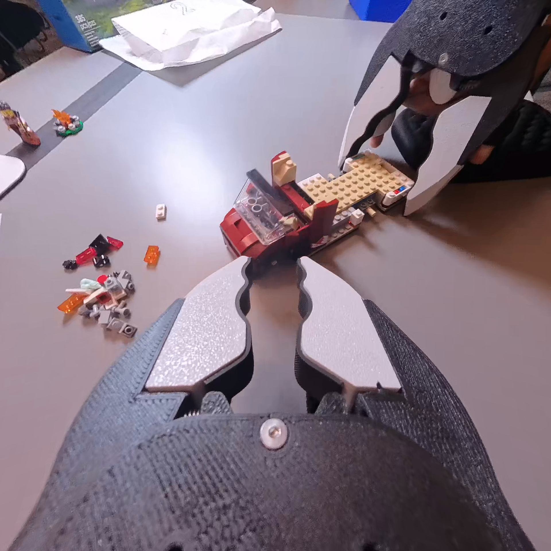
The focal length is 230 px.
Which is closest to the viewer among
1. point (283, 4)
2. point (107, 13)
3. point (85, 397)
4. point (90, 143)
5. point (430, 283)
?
point (85, 397)

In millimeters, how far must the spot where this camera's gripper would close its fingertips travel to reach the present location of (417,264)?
135

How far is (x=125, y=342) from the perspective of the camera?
0.171m

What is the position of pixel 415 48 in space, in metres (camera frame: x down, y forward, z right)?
(-0.164, 0.167, 0.101)

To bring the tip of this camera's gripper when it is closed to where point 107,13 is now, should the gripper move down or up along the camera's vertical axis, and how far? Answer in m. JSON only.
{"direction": "up", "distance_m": 0.430}

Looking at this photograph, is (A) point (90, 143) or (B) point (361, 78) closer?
(A) point (90, 143)

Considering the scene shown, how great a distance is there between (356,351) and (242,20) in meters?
0.580

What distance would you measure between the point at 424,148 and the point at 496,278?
0.150 meters

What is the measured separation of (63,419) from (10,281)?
132 millimetres

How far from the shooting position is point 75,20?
0.367 meters

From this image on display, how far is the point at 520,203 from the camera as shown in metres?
0.230

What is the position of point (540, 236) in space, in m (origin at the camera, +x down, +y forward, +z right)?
(-0.035, 0.211, 0.242)

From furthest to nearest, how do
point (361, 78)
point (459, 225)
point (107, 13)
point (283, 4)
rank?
1. point (283, 4)
2. point (107, 13)
3. point (361, 78)
4. point (459, 225)

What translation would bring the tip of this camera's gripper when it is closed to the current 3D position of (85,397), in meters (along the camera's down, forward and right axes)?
(0.091, 0.010, -0.126)

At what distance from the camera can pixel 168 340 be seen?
0.249 feet

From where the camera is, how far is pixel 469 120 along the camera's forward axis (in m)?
0.162

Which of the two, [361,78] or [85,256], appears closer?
[85,256]

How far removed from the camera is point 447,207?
22.9 cm

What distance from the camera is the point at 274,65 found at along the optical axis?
0.373 m

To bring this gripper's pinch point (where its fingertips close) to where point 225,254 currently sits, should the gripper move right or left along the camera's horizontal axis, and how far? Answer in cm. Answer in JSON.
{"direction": "left", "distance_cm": 4.5}

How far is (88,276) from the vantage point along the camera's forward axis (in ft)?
0.646

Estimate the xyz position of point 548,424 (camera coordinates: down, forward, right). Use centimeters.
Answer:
(9.3, 14.5, 17.1)

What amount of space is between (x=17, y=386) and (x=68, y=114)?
35.0 cm

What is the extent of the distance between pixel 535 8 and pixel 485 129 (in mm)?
56

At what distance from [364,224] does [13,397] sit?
11.70 inches

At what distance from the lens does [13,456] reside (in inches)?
5.49

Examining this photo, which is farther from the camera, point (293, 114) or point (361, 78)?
point (361, 78)
